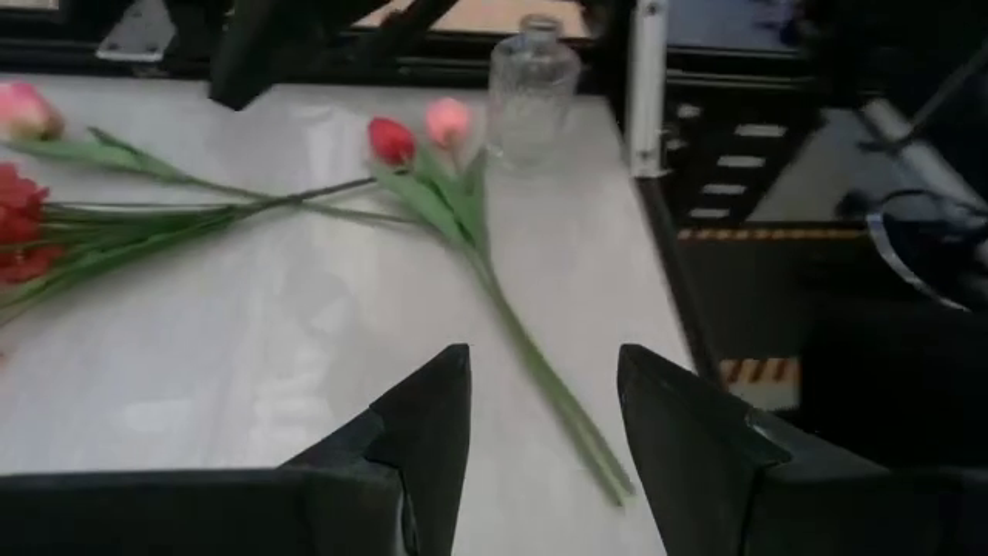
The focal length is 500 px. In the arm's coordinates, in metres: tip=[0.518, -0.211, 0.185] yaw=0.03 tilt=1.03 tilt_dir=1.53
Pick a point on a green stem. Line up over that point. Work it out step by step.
Green stem: at (578, 423)
Where the gripper would land: (478, 546)
Error right in the picture ≈ 0.056 m
Error up in the picture ≈ 0.065 m
Picture right, in the arm's axes = (cos(yaw), sin(yaw)) = (cos(0.03), sin(0.03)) = (1.000, 0.030)
Picture up, in the arm's axes = (-sin(yaw), cos(yaw)) = (-0.030, 1.000)
Move = error right × picture right + error up × picture up = 0.056 × (1.000, 0.030) + 0.065 × (-0.030, 1.000) = (0.054, 0.067) m
Goal = tip + move = (0.518, -0.211) + (0.054, 0.067) = (0.572, -0.144) m
Distance to move = √(0.054² + 0.067²) = 0.086 m
Already lined up (within 0.02 m)? 0.086 ≥ 0.02, so no
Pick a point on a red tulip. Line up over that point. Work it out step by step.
Red tulip: at (392, 139)
Where the gripper would land: (478, 546)
Error right in the picture ≈ -0.076 m
Error up in the picture ≈ 0.275 m
Picture right, in the arm's axes = (cos(yaw), sin(yaw)) = (cos(0.03), sin(0.03)) = (1.000, 0.030)
Picture up, in the arm's axes = (-sin(yaw), cos(yaw)) = (-0.030, 1.000)
Move = error right × picture right + error up × picture up = -0.076 × (1.000, 0.030) + 0.275 × (-0.030, 1.000) = (-0.084, 0.273) m
Goal = tip + move = (0.518, -0.211) + (-0.084, 0.273) = (0.434, 0.062) m
Distance to move = √((-0.084)² + 0.273²) = 0.286 m
Already lined up (within 0.02 m)? 0.286 ≥ 0.02, so no
